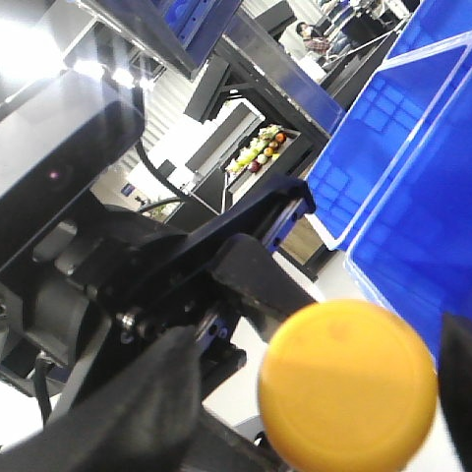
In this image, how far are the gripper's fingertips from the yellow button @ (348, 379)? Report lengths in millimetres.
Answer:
20 millimetres
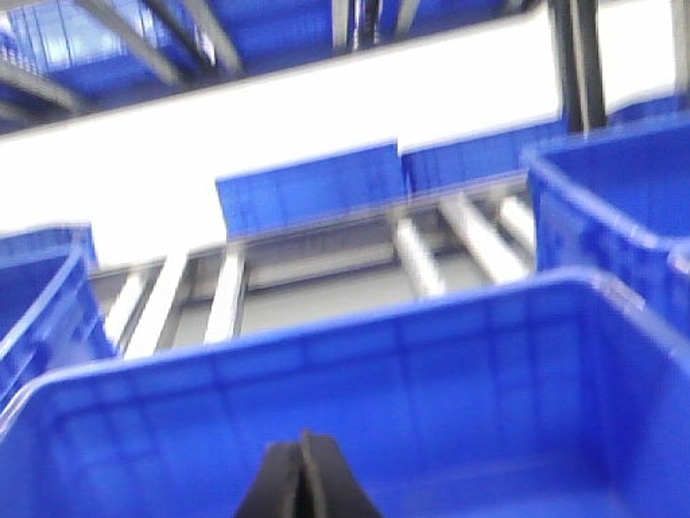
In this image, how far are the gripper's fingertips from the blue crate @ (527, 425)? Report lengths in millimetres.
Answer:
447 millimetres
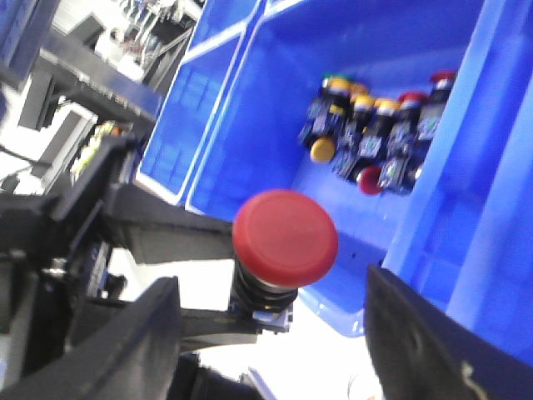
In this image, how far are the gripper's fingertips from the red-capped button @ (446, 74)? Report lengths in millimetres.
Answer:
408 millimetres
